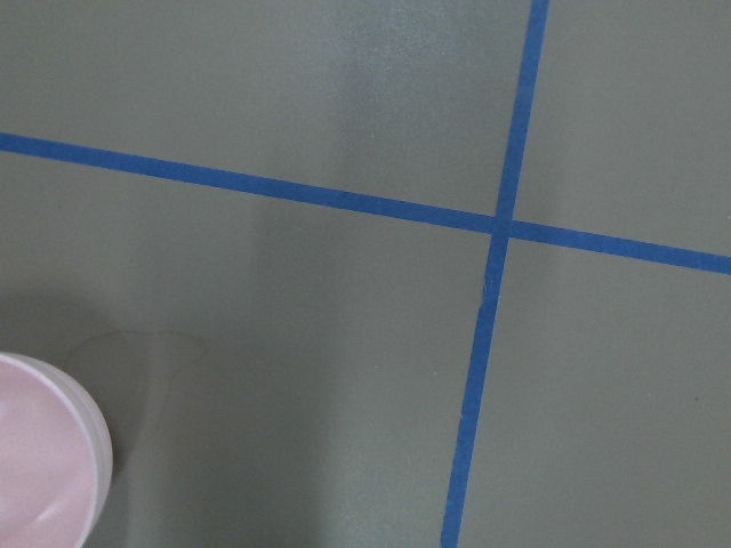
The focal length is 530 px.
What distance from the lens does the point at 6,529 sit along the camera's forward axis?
0.284 metres

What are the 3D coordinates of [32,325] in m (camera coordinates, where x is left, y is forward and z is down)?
(0.188, 0.296, 0.030)

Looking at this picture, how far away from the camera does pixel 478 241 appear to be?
0.300 meters

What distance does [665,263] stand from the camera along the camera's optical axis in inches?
11.84

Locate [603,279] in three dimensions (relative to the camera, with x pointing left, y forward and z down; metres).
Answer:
(-0.136, 0.300, 0.004)

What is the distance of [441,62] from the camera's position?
0.300 meters

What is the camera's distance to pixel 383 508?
298 millimetres

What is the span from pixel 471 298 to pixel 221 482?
0.175 metres

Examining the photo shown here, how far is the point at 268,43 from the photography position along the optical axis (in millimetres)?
299

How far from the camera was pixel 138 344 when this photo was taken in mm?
297

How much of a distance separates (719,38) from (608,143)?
9.0 centimetres

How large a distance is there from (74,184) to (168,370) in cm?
11.8

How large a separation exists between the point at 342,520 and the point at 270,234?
0.166 metres

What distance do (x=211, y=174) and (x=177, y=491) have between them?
0.592 feet

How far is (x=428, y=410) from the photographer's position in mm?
298

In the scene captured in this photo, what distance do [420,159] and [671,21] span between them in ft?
0.543

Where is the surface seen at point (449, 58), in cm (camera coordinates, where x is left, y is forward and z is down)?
(-4.8, 30.0, -12.2)

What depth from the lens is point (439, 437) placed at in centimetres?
29.8
